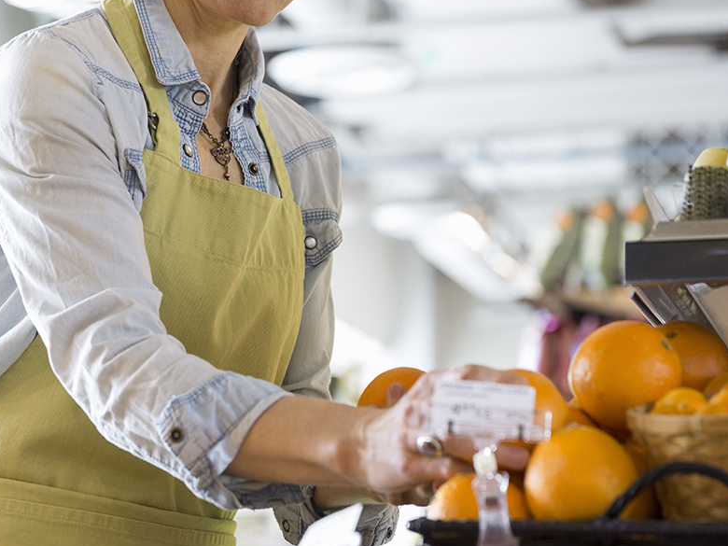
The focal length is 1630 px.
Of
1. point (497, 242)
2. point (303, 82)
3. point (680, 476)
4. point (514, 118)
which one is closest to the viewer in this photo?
point (680, 476)

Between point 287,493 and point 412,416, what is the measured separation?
352 mm

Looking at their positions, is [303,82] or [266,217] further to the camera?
[303,82]

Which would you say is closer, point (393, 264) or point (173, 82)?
point (173, 82)

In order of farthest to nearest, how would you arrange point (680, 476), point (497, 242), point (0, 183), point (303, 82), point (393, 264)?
point (393, 264)
point (497, 242)
point (303, 82)
point (0, 183)
point (680, 476)

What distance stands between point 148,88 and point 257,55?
0.23 meters

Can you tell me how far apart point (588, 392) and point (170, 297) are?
1.84 feet

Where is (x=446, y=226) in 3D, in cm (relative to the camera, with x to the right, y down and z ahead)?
(60, -34, 1193)

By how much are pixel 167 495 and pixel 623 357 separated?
1.99 feet

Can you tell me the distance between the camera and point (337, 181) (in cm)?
206

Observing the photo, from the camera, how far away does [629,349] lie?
139 centimetres

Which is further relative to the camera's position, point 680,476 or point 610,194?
point 610,194

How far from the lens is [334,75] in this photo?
737 cm

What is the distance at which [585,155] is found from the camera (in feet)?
36.6

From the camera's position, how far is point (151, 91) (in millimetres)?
1786

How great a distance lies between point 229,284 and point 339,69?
557cm

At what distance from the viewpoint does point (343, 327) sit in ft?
43.2

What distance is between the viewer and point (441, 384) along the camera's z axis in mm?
1234

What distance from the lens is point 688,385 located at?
4.75ft

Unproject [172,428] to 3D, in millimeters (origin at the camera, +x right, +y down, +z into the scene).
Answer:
(-169, 137, 1432)

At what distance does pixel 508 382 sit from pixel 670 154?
10277 millimetres

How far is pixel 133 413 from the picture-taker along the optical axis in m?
1.45

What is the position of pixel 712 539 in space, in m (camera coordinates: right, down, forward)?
(0.25, 0.20, 1.21)
